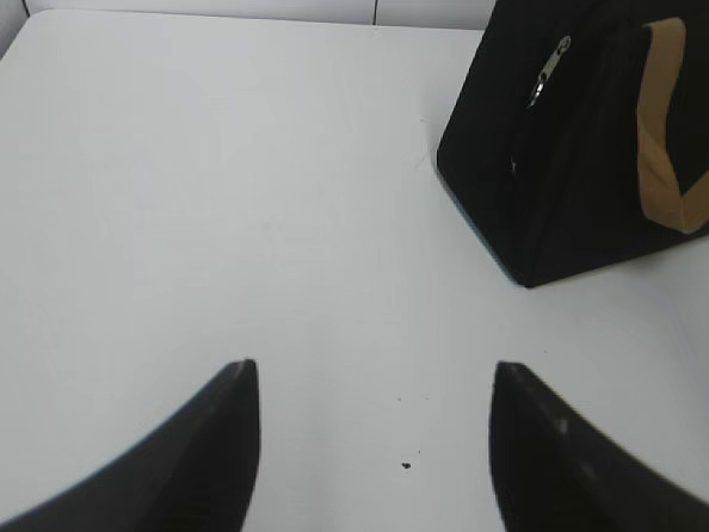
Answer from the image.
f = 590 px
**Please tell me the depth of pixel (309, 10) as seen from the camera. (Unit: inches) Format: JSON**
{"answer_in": 27.0}

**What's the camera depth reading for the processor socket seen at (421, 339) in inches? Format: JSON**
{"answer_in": null}

